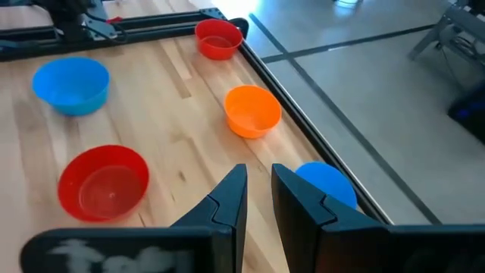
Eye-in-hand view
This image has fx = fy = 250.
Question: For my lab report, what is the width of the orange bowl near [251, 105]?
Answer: 0.114 m

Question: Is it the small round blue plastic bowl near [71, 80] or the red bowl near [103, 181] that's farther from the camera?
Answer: The small round blue plastic bowl

